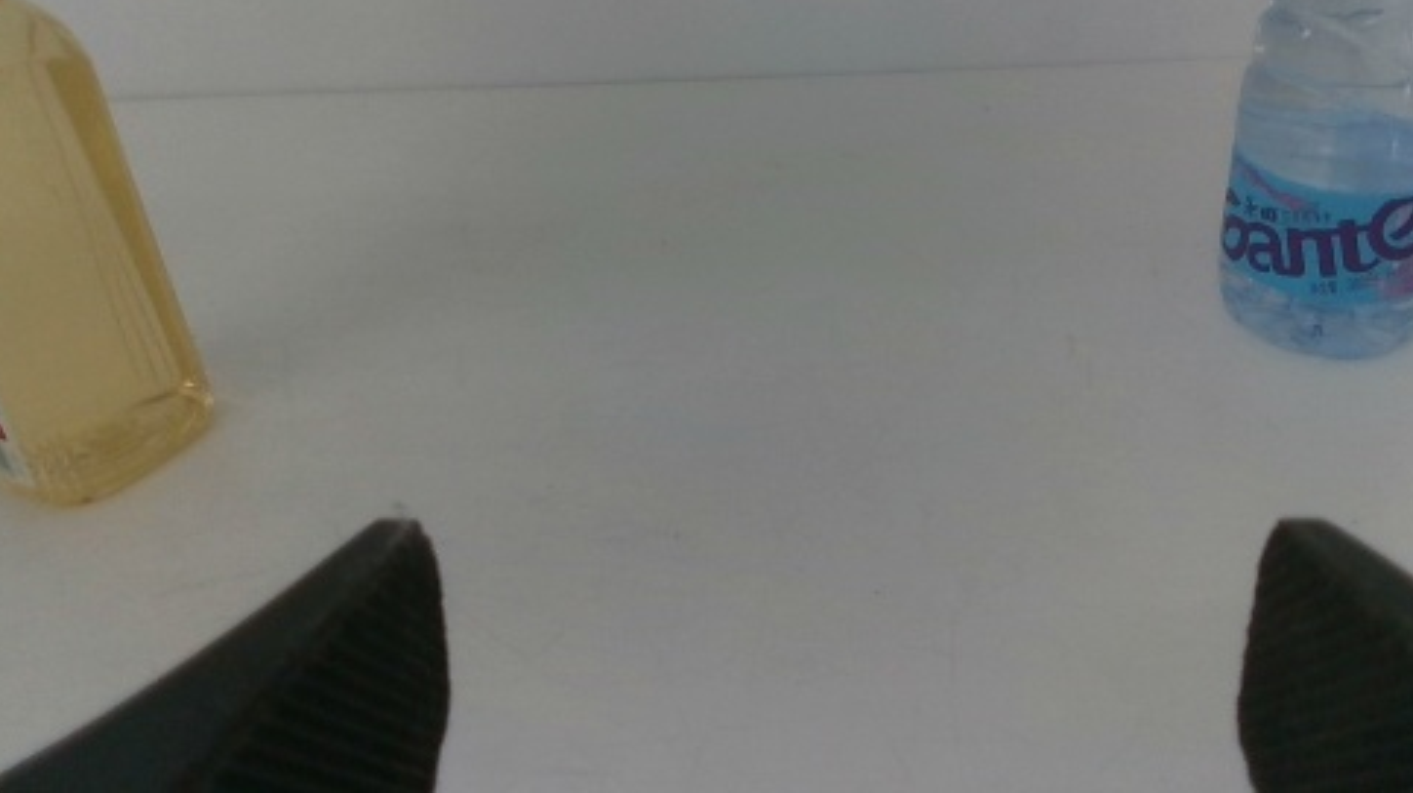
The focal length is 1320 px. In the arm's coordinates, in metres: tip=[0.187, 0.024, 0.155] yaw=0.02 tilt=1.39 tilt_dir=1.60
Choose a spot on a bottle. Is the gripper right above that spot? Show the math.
Bottle: pixel (1355, 100)
Going straight down, the gripper lands: below the picture
Gap right in the picture ~ 0.149 m
Gap up in the picture ~ 0.255 m
Picture right, in the arm's axes = (cos(yaw), sin(yaw)) = (cos(0.02), sin(0.02)) = (1.000, 0.020)
Picture up, in the arm's axes = (-sin(yaw), cos(yaw)) = (-0.020, 1.000)
Move = gap right * picture right + gap up * picture up = 0.149 * (1.000, 0.020) + 0.255 * (-0.020, 1.000) = (0.144, 0.258) m
Target = tip + move = (0.187, 0.024) + (0.144, 0.258) = (0.331, 0.282) m
Length of the move = sqrt(0.144**2 + 0.258**2) = 0.295 m
Lined up (within 0.02 m)? 0.295 >= 0.02, so no
